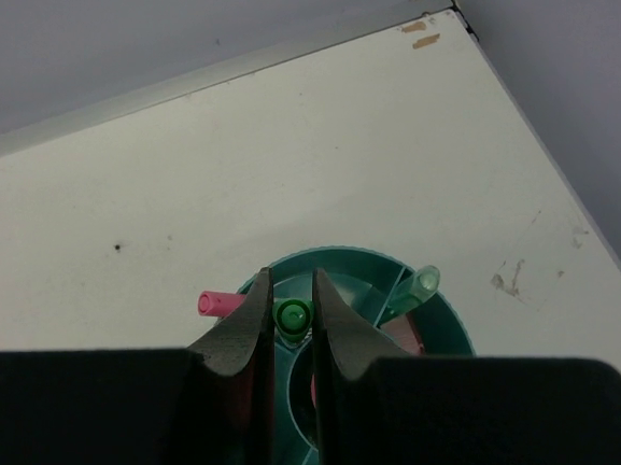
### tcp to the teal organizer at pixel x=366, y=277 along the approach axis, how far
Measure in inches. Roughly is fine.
2 inches.

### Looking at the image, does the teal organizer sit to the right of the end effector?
Yes.

